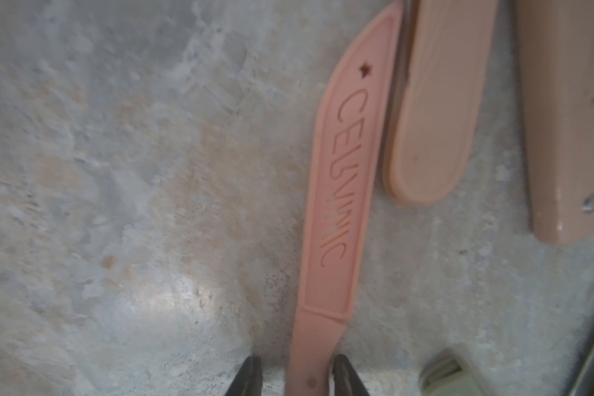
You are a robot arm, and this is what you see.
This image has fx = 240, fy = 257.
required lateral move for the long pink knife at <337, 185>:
right
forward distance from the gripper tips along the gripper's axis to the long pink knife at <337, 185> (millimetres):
8
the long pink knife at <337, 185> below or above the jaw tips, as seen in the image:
above
